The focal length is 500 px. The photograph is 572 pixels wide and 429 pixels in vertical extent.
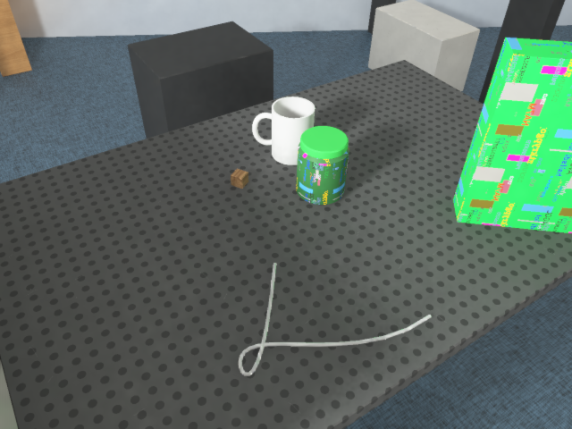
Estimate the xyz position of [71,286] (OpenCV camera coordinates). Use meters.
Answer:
(-0.314, 0.105, 0.732)

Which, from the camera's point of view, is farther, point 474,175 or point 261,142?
point 261,142

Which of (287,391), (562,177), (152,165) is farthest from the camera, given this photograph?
(152,165)

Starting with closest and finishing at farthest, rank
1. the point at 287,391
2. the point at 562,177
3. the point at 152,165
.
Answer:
the point at 287,391 → the point at 562,177 → the point at 152,165

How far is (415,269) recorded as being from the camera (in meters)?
0.769

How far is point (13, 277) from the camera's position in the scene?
743 mm

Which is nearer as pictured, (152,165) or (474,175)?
(474,175)

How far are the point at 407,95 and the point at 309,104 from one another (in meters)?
0.338

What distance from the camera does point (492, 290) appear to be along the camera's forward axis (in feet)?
2.434

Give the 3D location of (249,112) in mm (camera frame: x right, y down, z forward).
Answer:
(-79, -224, 1099)

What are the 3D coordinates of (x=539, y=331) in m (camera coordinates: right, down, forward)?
(0.867, 0.399, 1.714)

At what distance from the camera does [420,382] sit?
156.3 cm

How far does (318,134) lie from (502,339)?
1221mm

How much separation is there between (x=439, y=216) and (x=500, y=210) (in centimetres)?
9.6

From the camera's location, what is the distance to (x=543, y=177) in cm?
76.7

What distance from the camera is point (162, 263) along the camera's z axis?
2.523ft

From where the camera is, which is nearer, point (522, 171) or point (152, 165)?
point (522, 171)

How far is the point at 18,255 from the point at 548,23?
185.6 centimetres

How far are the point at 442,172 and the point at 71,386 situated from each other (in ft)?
2.353

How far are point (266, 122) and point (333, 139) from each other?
0.282 m

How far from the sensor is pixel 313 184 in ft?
2.758

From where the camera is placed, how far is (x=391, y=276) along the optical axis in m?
0.757

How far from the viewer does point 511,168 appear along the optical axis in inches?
30.07
